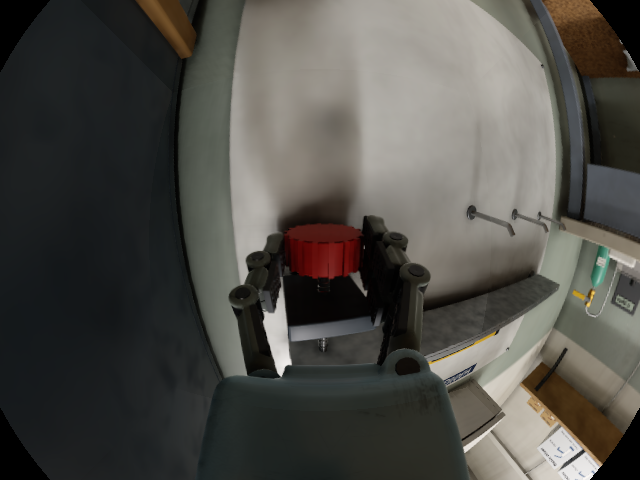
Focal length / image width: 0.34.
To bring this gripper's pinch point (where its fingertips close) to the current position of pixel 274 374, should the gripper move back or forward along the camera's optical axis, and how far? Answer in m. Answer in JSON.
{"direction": "back", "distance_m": 0.083}

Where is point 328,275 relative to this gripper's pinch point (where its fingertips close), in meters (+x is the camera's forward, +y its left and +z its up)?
(-0.018, -0.002, -0.014)

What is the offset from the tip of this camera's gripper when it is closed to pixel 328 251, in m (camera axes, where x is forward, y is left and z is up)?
(-0.021, -0.002, 0.000)

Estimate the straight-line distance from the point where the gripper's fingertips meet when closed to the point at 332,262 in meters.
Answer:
0.022

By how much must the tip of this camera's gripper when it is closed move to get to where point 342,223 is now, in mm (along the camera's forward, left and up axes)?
(44, -17, 21)

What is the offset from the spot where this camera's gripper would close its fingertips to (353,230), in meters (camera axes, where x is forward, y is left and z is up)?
(0.006, -0.021, 0.013)

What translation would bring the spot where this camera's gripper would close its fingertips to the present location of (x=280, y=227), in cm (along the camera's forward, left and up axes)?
(3.4, 3.6, 1.7)

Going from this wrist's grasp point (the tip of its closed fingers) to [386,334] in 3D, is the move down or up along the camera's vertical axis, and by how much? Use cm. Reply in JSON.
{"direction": "down", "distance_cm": 4.0}

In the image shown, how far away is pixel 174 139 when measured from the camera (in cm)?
14.9

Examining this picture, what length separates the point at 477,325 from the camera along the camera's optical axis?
0.191 meters

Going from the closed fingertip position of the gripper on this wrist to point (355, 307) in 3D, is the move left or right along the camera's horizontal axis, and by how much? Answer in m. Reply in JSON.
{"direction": "right", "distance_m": 0.021}

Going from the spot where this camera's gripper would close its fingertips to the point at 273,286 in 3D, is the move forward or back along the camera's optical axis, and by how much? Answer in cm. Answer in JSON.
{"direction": "back", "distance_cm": 3.8}

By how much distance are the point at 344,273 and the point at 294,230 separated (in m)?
0.047

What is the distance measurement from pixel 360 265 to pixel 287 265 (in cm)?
4.9

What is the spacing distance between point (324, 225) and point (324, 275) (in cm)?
5.0

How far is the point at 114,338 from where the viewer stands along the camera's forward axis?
0.064 metres

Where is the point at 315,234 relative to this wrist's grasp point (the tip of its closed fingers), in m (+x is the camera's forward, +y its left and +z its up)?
(-0.005, 0.006, 0.010)

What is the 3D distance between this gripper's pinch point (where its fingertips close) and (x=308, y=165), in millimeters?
73

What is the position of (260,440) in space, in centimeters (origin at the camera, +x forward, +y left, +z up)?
(3.3, 1.3, -4.5)

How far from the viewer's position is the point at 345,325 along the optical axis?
0.131m
